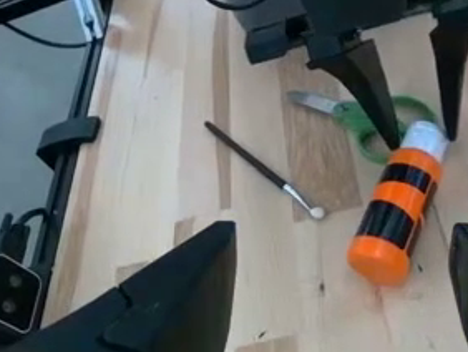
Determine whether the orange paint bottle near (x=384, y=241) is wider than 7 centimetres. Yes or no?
no

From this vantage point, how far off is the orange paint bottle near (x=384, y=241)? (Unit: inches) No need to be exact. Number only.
11

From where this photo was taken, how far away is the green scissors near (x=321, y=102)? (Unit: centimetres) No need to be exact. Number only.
41

